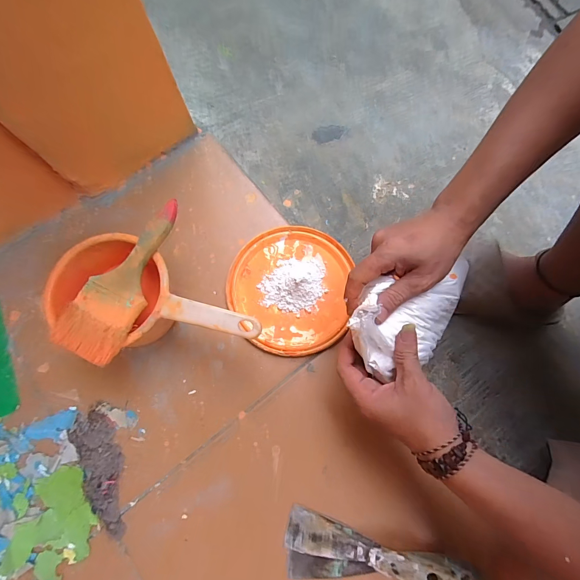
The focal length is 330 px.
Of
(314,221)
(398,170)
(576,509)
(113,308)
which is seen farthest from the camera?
(398,170)

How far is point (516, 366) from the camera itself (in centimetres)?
45.2

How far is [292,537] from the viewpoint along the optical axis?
37.4 cm

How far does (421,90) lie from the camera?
26.69 inches

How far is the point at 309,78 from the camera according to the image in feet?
2.03

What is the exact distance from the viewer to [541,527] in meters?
0.23

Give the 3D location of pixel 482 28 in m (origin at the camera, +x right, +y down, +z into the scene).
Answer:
(0.483, -0.654, 0.832)

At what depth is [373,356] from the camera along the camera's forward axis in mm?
322

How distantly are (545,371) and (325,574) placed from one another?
0.39 meters

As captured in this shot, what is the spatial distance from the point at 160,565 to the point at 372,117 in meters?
0.73

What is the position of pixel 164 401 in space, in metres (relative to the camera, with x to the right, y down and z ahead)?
(-0.160, 0.143, 0.421)

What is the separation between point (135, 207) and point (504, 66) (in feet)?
2.86

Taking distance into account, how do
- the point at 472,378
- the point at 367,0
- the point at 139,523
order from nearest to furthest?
the point at 139,523
the point at 472,378
the point at 367,0

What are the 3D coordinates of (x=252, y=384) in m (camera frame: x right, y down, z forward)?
(-0.049, 0.123, 0.426)

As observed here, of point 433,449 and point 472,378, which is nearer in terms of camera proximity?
point 433,449

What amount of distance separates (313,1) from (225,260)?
634 millimetres

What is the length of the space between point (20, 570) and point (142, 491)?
0.15 metres

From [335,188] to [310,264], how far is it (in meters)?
0.15

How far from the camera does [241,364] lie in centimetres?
43.5

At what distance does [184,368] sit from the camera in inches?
16.94

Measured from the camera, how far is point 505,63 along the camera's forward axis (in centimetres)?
77.4

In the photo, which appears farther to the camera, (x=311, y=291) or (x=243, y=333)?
(x=311, y=291)
